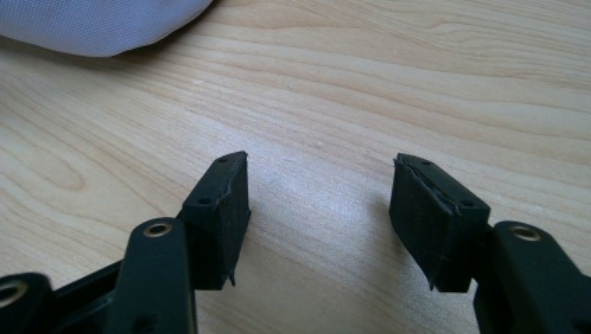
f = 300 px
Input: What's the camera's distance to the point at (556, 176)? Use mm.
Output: The depth is 114 millimetres.
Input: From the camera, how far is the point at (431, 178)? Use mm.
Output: Looks like 77 millimetres.
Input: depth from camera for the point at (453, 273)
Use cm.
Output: Somewhere near 7.0 centimetres.
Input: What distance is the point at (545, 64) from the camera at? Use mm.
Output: I'd say 144 millimetres.
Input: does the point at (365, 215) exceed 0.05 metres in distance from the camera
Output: yes
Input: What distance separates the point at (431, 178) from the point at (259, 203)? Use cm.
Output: Looks like 5.8 centimetres.
